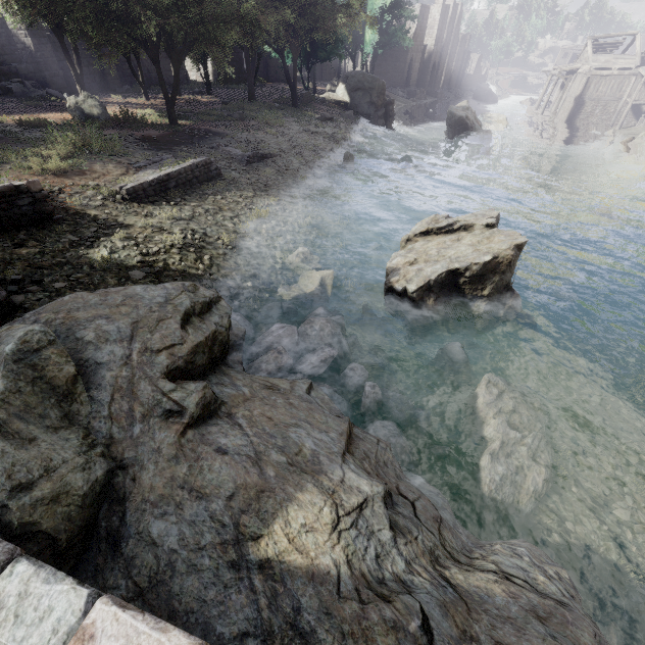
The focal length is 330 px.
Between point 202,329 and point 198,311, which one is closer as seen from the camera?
point 202,329

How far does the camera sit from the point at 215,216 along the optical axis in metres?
9.80

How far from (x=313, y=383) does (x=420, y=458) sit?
7.46ft

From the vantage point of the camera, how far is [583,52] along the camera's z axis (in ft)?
139

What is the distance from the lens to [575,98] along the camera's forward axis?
40.9m

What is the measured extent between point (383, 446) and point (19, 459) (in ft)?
12.5

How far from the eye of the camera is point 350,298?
9.11 m

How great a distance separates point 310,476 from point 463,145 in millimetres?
28284

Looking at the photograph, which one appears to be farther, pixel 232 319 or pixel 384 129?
pixel 384 129

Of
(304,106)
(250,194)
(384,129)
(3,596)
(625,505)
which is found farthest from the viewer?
(384,129)

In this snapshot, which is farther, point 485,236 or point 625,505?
point 485,236

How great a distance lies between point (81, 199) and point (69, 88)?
2353 centimetres

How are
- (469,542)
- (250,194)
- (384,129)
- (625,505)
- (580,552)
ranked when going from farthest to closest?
(384,129) → (250,194) → (625,505) → (580,552) → (469,542)

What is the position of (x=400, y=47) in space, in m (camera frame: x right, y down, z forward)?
(11.59, -40.83, 48.48)

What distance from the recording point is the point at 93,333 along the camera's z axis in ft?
14.6

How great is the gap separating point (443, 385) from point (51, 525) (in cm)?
665

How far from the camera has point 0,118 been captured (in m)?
12.7

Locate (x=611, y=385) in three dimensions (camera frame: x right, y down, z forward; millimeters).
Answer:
(6505, 1414, 7324)

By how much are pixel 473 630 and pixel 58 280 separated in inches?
307

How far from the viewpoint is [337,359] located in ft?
22.4

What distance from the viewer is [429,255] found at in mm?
7696

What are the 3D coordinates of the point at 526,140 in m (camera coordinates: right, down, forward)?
(22.52, -20.14, 36.06)

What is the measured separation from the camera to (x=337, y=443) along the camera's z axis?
3868mm
